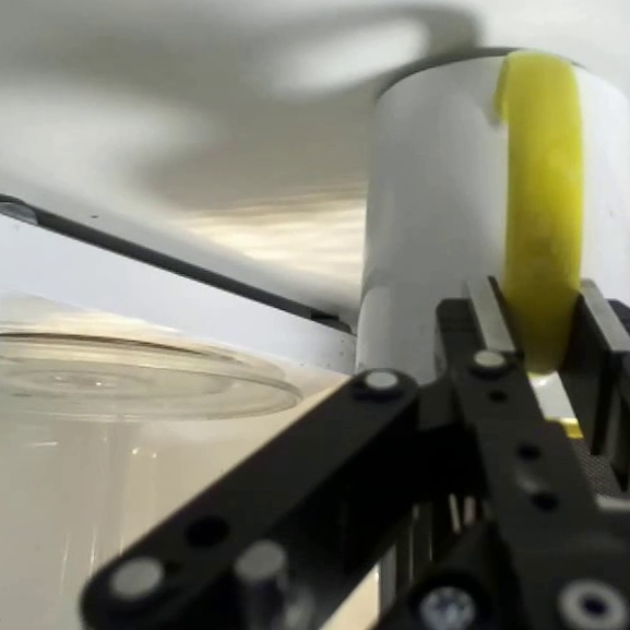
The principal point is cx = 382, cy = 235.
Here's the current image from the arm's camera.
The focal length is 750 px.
Can you work out the 3D position of the white cylindrical mug relative to the camera? Please use x right, y down, z forward and give the numbers in cm. -> [1.4, -1.7, 18.4]
How is the yellow handle positioned relative to the camera? Give its x, y, z in cm, where the axes are x right, y down, z forward. -> [3.4, -3.3, 16.5]
